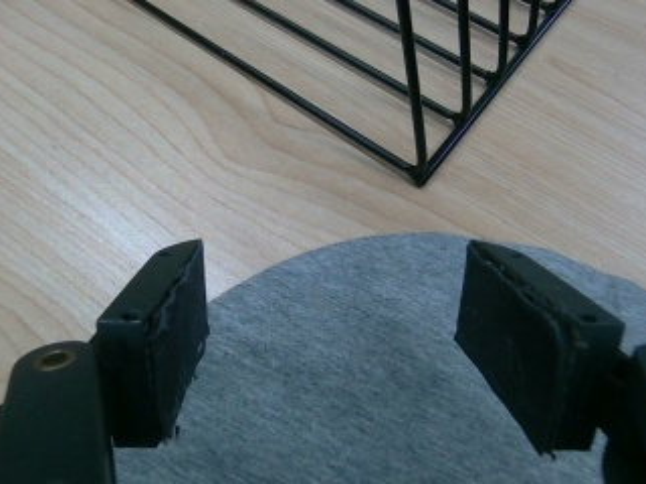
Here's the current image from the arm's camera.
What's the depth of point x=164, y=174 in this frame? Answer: 15.0 cm
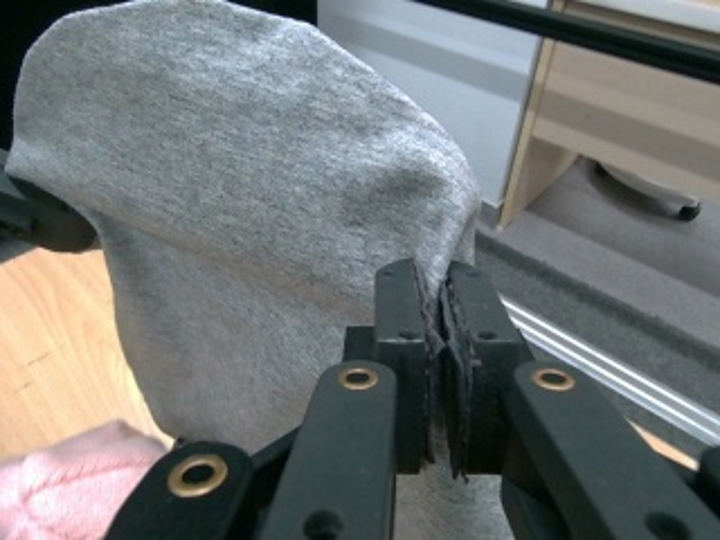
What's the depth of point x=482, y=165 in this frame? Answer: 145.3 cm
